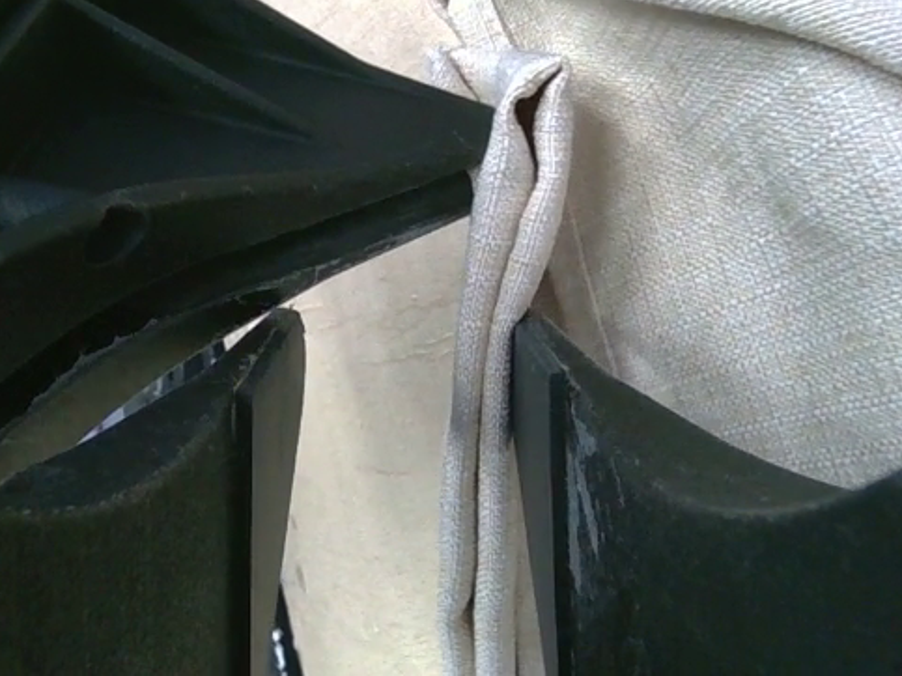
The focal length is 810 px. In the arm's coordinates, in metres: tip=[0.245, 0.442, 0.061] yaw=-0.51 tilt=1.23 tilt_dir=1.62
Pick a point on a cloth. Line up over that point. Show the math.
Cloth: at (813, 273)
Where the gripper would land: (404, 324)
Offset right in the image: about 0.053 m
Offset up in the image: about 0.009 m
Image right, in the arm's axes = (cos(yaw), sin(yaw)) = (cos(-0.51), sin(-0.51)) = (0.873, -0.488)
Image up, in the arm's axes = (-sin(yaw), cos(yaw)) = (0.488, 0.873)
Move = offset right * image right + offset up * image up = 0.053 * (0.873, -0.488) + 0.009 * (0.488, 0.873) = (0.051, -0.018) m
New position = tip + move = (0.245, 0.442) + (0.051, -0.018) = (0.296, 0.424) m
Distance to move = sqrt(0.051^2 + (-0.018)^2) = 0.054 m
Already lined up (within 0.02 m)? 0.054 >= 0.02, so no
